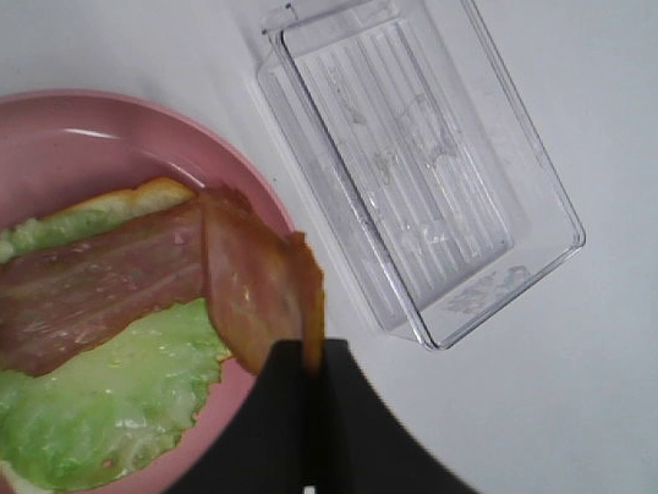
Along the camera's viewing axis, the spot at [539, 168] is 38.2 centimeters out.
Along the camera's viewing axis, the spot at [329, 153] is 30.8 centimeters out.
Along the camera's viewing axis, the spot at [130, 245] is 26.4 centimeters out.
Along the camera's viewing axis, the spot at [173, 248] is 27.2 centimeters out.
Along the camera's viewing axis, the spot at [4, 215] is 27.0 centimeters out.
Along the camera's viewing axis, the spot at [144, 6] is 31.6 centimeters out.
